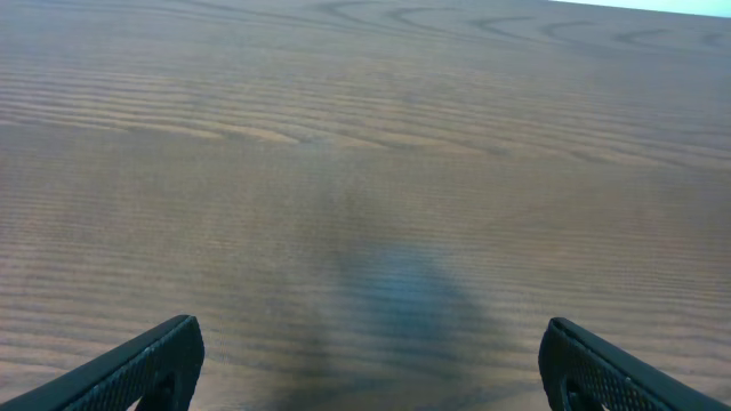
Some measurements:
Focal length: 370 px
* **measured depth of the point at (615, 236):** 27.5cm.
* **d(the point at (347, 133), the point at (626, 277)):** 23.4cm.
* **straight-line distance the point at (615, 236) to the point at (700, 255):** 6.3cm.
